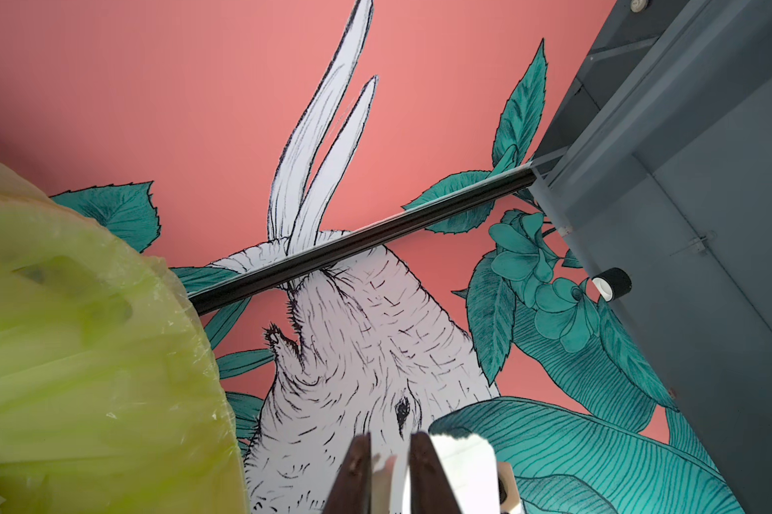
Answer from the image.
Q1. What advance is still needed to bring the fingertips level with the green liner near (72, 354)? [centimeters] Use a full sentence.
A1. Moving straight along its axis, the tool tip reaches the level of the green liner near (72, 354) after 12.6 centimetres.

Q2. Should the end effector go left or right so it's aligned with the green liner near (72, 354)? Use a full sentence.
A2. Compared with the jaws, the green liner near (72, 354) is off to the left.

